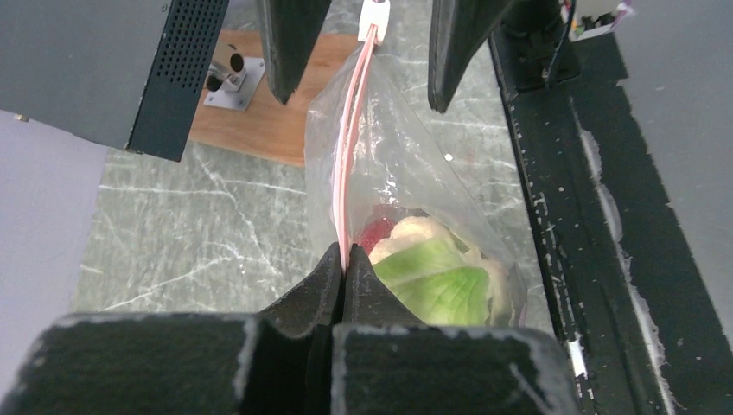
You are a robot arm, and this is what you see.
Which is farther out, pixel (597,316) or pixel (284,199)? Pixel (284,199)
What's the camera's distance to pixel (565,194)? 38.4 cm
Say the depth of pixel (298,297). 9.0 cm
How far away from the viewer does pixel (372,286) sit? 9.9 cm
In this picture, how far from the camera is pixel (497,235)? 39.7 cm
